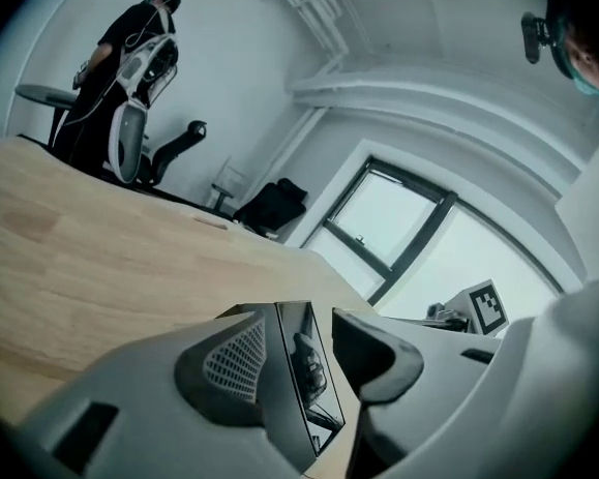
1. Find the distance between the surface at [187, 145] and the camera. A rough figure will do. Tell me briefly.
4 feet.
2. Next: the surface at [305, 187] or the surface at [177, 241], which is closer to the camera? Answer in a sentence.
That's the surface at [177, 241].
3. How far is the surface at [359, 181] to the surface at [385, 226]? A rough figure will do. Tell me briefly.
Roughly 2 feet.
